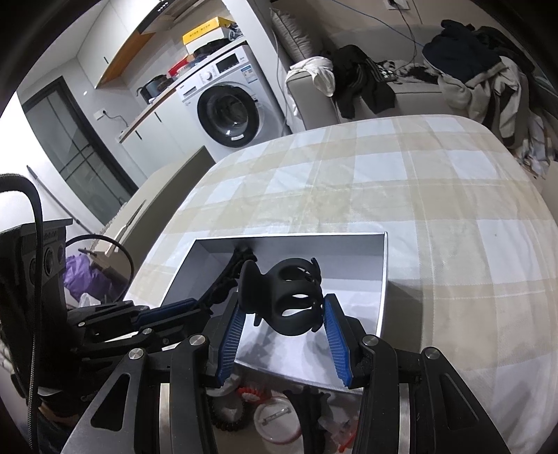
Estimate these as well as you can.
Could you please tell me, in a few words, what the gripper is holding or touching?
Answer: A dark, rounded object with a hole
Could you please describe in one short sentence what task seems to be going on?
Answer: The gripper seems to be moving a dark item into or out of an open box on a table.
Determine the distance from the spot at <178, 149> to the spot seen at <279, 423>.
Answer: 1.983 m
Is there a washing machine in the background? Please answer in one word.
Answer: Yes
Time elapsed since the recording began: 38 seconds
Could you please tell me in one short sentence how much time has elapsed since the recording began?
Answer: 38 seconds have elapsed since the recording began.
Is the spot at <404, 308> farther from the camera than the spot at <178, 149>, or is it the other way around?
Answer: the spot at <178, 149>
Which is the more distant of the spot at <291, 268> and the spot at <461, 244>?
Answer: the spot at <461, 244>
